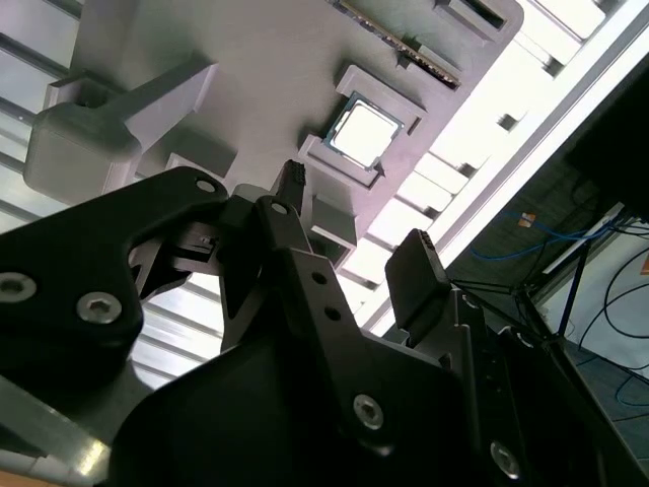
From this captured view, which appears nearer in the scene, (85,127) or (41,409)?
(41,409)

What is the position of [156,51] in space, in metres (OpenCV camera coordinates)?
(-0.099, -0.112, 0.235)

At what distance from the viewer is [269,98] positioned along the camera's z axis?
24.9 centimetres

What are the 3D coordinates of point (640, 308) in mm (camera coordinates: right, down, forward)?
(1038, 221, 1299)

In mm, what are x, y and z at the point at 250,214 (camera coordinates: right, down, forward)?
(-21, -8, 114)

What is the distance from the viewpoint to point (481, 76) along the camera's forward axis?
0.792 ft

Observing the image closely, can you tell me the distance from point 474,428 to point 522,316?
1.332 meters

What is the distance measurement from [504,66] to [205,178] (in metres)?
0.215

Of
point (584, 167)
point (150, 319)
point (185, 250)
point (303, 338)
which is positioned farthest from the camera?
point (584, 167)

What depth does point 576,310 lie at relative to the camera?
1.299 m

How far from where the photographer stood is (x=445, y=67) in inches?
8.59

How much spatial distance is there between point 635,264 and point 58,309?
1500 millimetres

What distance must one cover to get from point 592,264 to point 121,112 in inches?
54.22

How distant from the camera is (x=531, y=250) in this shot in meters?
1.344

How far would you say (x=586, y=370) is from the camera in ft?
5.474

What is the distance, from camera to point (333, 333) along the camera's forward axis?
0.076 m

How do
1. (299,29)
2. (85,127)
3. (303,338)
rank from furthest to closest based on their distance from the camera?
(299,29) > (85,127) > (303,338)

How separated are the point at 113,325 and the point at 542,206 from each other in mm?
1401

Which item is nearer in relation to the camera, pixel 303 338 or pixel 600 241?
pixel 303 338

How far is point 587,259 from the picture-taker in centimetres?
118.9

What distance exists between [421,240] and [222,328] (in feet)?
0.859

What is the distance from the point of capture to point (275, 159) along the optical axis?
27.0 centimetres

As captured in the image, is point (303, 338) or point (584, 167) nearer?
point (303, 338)
